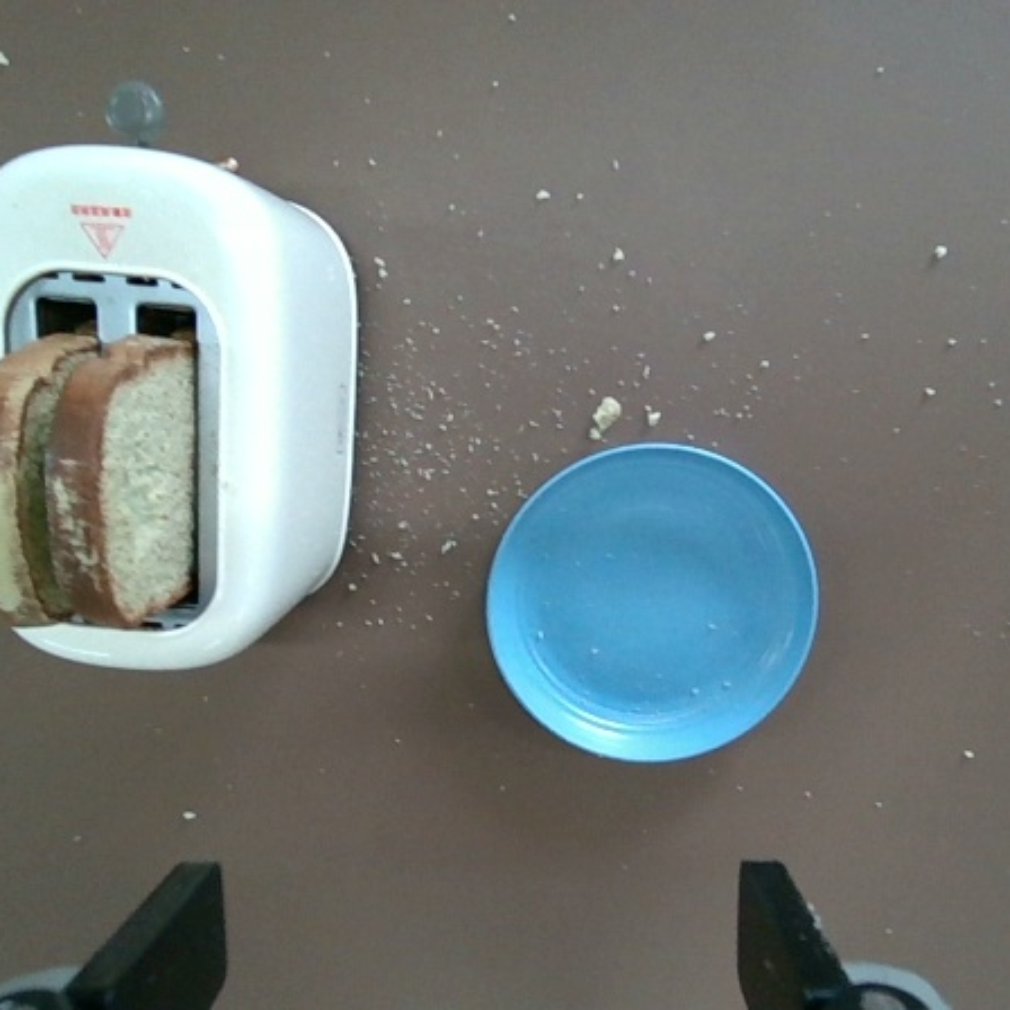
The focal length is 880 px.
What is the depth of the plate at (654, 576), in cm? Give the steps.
Physical span ≈ 19.7 cm
Edge pixels: (488, 603), (817, 603)
Span in the image = 817 − 488 = 329 px
Depth = focal length × physical span ÷ span in the image = 880 × 19.7 ÷ 329 = 52.7 cm
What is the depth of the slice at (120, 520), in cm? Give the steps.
Physical span ≈ 10.5 cm
Edge pixels: (120, 341), (120, 625)
Span in the image = 625 − 341 = 284 px
Depth = focal length × physical span ÷ span in the image = 880 × 10.5 ÷ 284 = 32.5 cm
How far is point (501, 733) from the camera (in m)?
0.566
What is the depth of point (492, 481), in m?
0.529
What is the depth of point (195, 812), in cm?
57.8
